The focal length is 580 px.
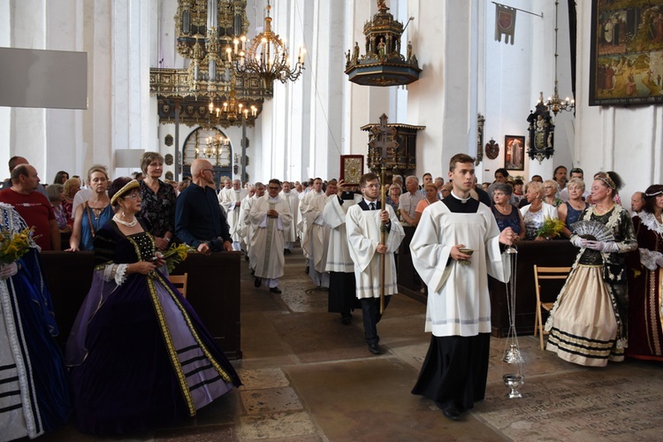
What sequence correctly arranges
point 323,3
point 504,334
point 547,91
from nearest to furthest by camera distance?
point 504,334 < point 323,3 < point 547,91

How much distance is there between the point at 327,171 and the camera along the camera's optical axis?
18.2 meters

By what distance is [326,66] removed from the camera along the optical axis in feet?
61.5

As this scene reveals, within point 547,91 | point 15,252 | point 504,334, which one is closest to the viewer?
point 15,252

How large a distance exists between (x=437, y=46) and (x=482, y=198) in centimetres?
719

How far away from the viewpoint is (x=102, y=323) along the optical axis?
403 centimetres

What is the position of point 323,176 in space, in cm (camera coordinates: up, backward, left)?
(141, -1847, 24)

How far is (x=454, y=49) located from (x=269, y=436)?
32.8 ft

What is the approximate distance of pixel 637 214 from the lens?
5.98 meters

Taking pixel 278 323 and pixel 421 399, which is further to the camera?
pixel 278 323

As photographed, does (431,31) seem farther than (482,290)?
Yes

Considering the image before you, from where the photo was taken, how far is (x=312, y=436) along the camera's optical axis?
4066 mm

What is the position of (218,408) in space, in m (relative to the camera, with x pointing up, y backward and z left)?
(-1.44, -4.49, 0.87)

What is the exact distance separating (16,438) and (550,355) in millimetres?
4826

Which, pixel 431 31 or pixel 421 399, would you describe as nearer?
pixel 421 399

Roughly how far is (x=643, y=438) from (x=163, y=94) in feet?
98.7

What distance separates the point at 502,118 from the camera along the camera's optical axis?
79.2ft

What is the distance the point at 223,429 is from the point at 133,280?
124cm

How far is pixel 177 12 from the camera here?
32812mm

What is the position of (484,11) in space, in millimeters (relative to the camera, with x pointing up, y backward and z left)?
(8011, -22391, -5877)

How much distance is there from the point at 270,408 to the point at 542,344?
3156mm

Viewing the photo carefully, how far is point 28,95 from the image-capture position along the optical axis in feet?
16.4

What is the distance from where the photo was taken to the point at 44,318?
4195 mm
